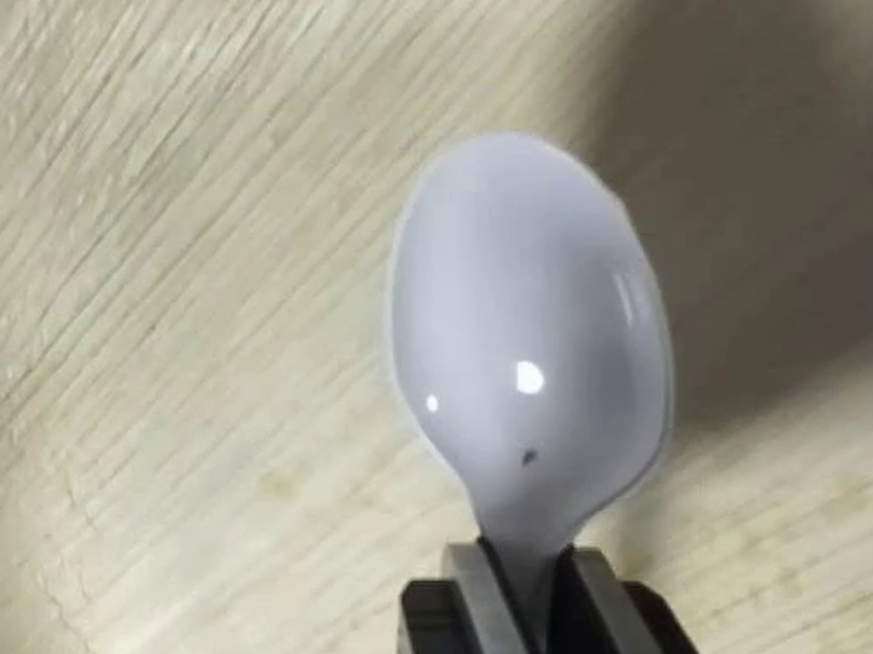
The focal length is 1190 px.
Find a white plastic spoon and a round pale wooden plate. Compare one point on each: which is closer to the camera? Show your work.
White plastic spoon: pixel (527, 317), depth: about 16.4 cm
Round pale wooden plate: pixel (14, 381), depth: about 23.4 cm
Depths: 16.4 < 23.4
Closer: white plastic spoon
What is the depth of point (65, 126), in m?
0.212
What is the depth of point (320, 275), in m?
0.208
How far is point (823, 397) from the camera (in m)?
0.192
